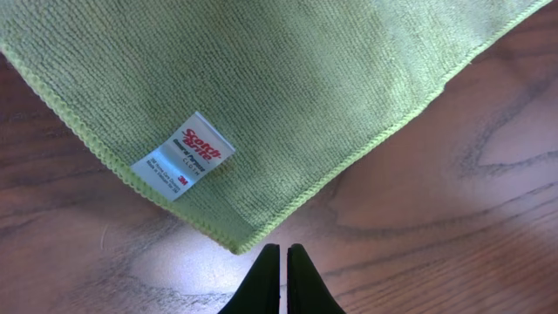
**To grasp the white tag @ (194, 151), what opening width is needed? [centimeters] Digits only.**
1.9

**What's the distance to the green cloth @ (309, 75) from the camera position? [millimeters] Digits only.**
125

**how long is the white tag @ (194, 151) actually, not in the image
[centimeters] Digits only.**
3.1

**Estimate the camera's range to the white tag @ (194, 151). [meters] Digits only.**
0.108

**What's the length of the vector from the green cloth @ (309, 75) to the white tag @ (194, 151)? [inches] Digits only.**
2.3

